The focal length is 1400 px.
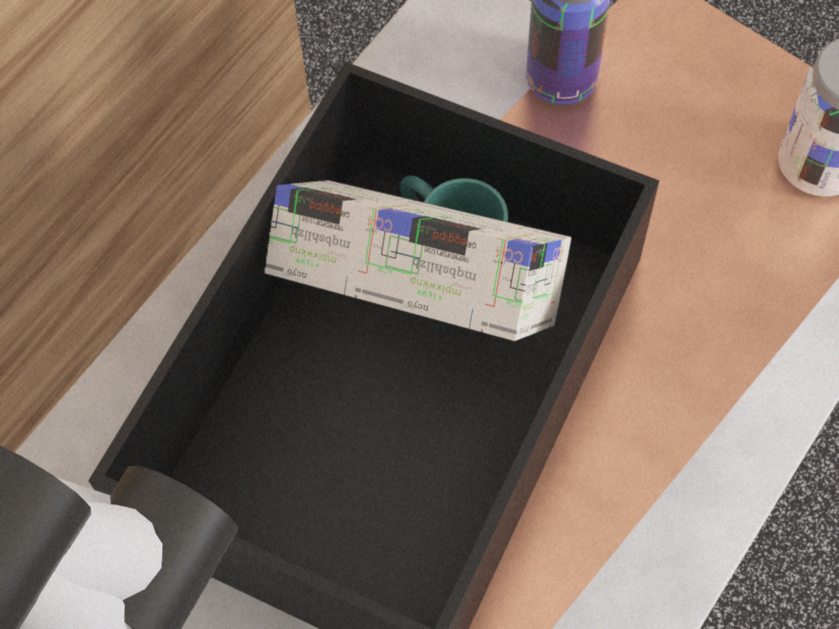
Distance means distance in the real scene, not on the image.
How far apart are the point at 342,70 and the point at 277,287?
0.590 feet

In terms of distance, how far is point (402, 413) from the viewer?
1081 millimetres

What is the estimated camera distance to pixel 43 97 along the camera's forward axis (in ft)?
4.06

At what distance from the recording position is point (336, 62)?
2181mm

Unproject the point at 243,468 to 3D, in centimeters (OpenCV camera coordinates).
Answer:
(-13.3, 11.6, 106.4)

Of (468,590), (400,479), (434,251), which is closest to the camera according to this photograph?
(468,590)

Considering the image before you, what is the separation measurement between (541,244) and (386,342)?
197 millimetres

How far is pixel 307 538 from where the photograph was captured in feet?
3.40

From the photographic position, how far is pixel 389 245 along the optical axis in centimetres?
99.5

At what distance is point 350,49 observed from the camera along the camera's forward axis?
219.2 centimetres

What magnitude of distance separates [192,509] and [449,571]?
0.36m

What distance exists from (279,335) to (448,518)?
20.2cm

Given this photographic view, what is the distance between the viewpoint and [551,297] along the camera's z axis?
1.00 m

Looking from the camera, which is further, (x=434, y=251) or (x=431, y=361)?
(x=431, y=361)

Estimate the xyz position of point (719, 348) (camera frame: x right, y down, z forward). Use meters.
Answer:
(0.236, 0.027, 1.103)

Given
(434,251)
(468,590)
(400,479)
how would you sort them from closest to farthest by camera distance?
(468,590) < (434,251) < (400,479)

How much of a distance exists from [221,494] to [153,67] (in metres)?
0.50

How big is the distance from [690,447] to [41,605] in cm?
58.0

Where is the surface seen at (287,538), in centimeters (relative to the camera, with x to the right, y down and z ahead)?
(-9.7, 16.6, 103.8)

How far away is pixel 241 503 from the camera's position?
1051mm

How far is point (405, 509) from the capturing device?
1046 mm

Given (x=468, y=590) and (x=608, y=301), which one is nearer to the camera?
(x=468, y=590)
